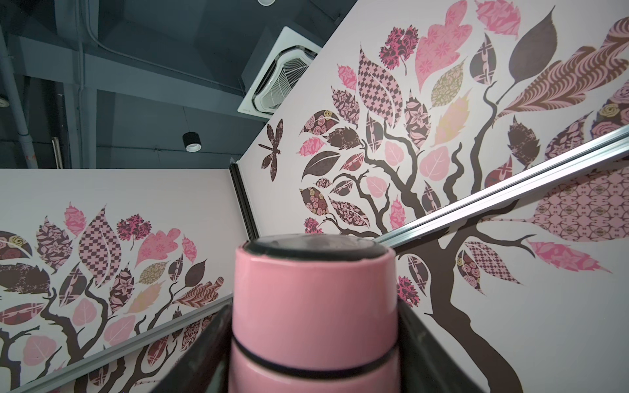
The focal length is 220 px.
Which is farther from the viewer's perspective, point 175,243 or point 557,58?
point 175,243

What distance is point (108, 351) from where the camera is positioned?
0.54 meters

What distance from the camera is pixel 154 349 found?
0.60 metres

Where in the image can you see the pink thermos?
(313,306)

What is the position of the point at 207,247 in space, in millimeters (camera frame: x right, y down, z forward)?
(-347, 192, 775)

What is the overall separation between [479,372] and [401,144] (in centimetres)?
44.6

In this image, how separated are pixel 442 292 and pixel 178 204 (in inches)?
32.02

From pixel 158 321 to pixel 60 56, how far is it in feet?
5.92

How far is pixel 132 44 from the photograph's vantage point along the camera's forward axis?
1.72 meters

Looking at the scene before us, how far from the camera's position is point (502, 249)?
0.40 metres

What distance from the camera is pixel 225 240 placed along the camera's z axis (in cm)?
82.6

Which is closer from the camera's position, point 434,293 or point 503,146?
point 503,146

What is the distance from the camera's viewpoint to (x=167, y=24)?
1923 millimetres

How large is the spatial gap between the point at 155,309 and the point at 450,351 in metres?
0.74

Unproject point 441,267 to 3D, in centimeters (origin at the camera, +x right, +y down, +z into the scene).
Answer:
(28.9, 15.6, 46.9)

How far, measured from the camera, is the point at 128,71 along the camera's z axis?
1644 mm

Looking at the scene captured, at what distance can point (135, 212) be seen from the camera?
68.7 centimetres

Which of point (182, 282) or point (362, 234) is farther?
point (182, 282)
